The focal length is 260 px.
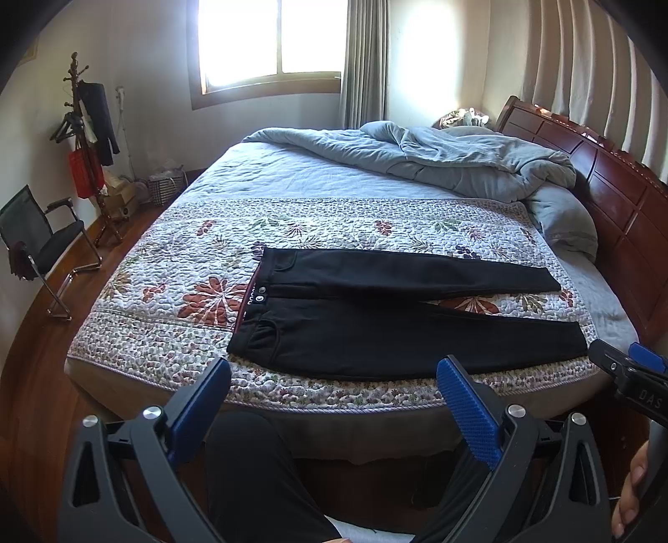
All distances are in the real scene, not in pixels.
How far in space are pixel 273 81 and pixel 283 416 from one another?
7.976ft

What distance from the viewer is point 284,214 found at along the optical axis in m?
0.87

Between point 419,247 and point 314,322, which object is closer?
point 314,322

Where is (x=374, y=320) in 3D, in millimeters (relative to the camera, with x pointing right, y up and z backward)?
(86, -77, -525)

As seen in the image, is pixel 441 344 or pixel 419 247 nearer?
pixel 441 344

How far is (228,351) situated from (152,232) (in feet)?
2.21

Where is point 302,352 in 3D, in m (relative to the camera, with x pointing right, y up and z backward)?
(-0.059, -0.128, -0.467)

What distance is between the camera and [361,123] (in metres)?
1.81

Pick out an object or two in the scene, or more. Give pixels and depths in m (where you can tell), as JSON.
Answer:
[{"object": "coat stand", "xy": [83, 138]}, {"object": "crumpled grey duvet", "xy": [439, 158], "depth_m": 1.002}, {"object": "chair", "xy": [37, 246]}]

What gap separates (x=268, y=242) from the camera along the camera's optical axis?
0.73m

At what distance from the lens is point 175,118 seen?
68.47 inches

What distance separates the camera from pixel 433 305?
0.55m

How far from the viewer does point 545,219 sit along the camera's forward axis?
73.5 centimetres

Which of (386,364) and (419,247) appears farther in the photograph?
(419,247)

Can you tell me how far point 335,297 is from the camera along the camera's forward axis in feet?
1.86

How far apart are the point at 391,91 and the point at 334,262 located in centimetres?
186.7

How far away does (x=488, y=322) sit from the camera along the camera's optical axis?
0.52m

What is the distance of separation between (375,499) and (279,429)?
501 millimetres
